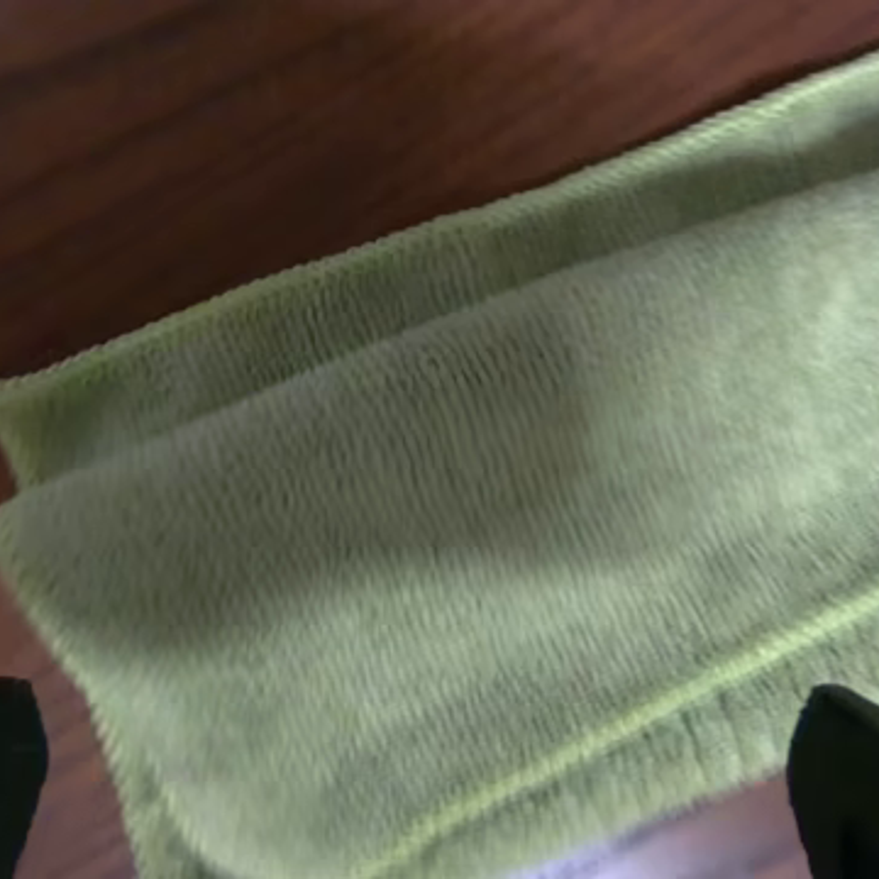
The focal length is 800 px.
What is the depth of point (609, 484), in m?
0.14
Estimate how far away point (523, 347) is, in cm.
13.4
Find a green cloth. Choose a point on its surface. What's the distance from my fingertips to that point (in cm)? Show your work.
Where the fingertips would meet: at (401, 722), depth: about 9.5 cm
Green cloth: at (699, 438), depth: about 14.2 cm
Forward = object depth - fingertip depth = 14.2 - 9.5 = 4.7 cm
Right of the fingertips: about 5.3 cm
Down from the fingertips: about -3.4 cm
Distance = sqrt(forward^2 + right^2 + down^2) = sqrt(4.7^2 + 5.3^2 + (-3.4)^2) = 7.9 cm
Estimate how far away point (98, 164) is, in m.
0.15
